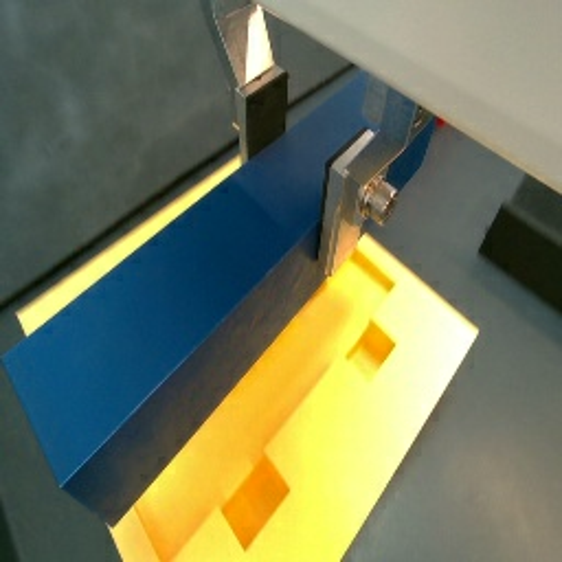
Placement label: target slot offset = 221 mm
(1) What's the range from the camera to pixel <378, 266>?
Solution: Approx. 26.7 centimeters.
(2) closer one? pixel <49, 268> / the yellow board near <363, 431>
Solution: The yellow board near <363, 431>.
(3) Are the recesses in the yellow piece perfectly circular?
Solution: No, they are angular, not circular.
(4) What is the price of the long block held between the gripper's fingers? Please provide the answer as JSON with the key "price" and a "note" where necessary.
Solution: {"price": null, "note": "The price cannot be determined from the photo."}
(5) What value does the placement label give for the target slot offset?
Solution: The placement label gives a target slot offset of 221 mm.
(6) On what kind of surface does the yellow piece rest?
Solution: The yellow piece rests on a plain, dark grey surface.
